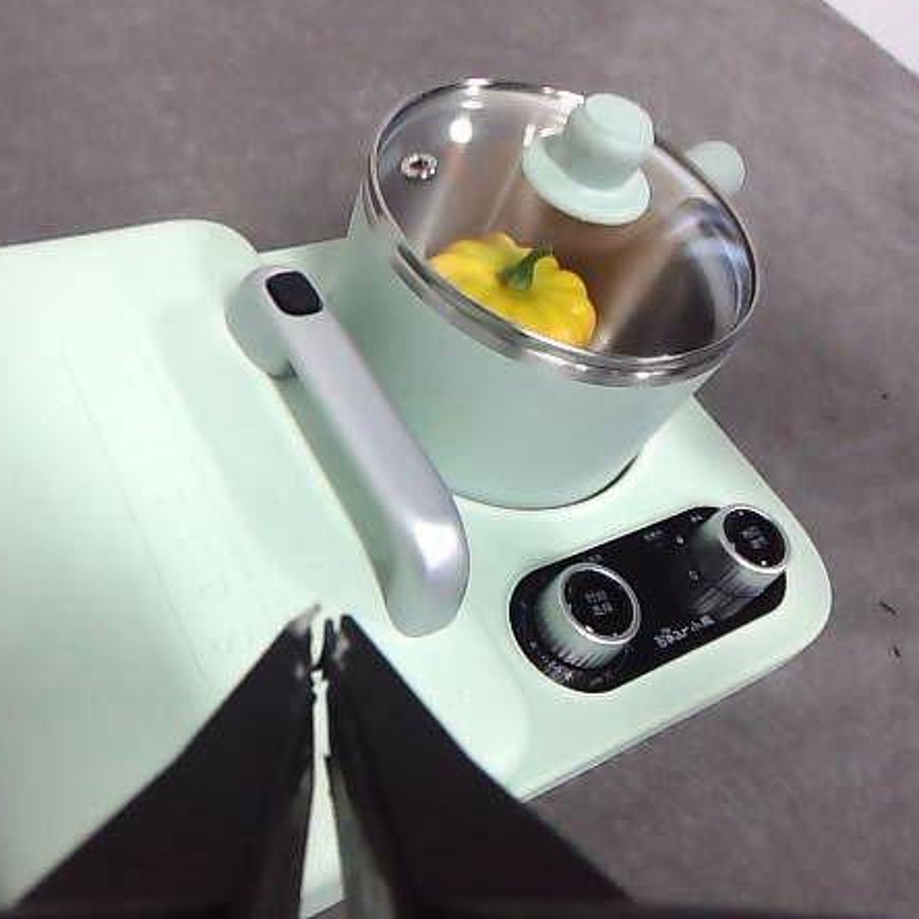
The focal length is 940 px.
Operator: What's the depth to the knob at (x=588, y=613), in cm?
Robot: Close to 33.9 cm.
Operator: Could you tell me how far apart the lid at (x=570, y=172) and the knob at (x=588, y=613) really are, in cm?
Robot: The distance is about 15.9 cm.
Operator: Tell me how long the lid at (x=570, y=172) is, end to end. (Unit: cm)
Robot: I make the lid at (x=570, y=172) about 15.4 cm.
